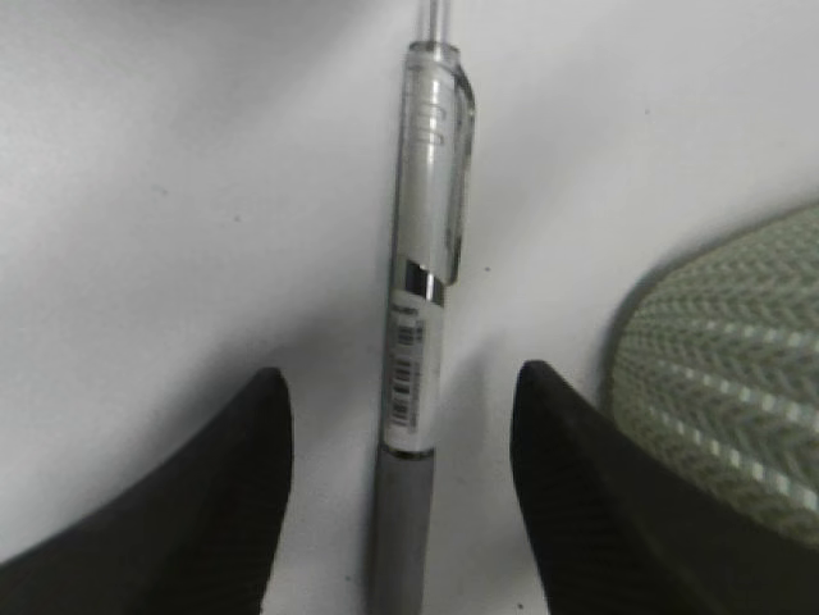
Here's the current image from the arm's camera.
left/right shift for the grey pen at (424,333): Right 0.004 m
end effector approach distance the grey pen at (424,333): 0.014 m
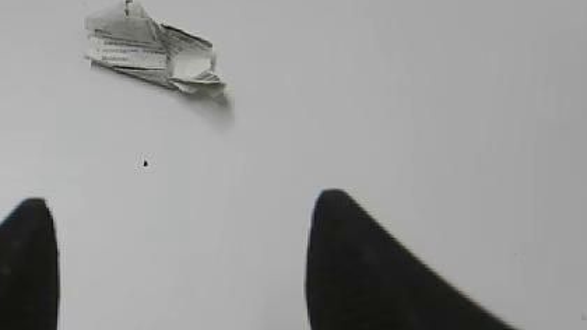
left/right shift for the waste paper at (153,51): Left 0.014 m
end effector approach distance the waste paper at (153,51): 0.264 m
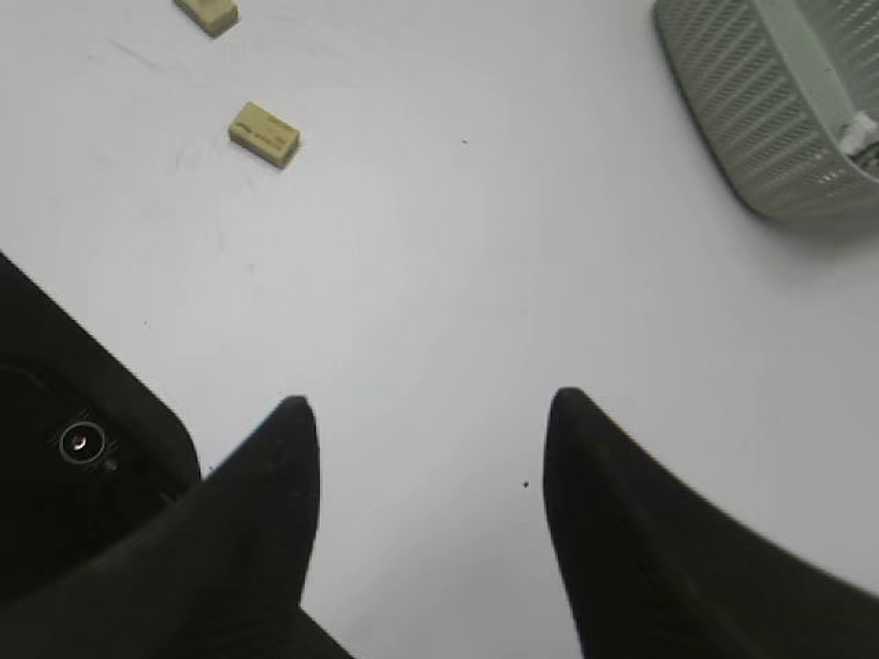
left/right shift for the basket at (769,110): Right 0.188 m
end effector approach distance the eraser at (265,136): 0.272 m
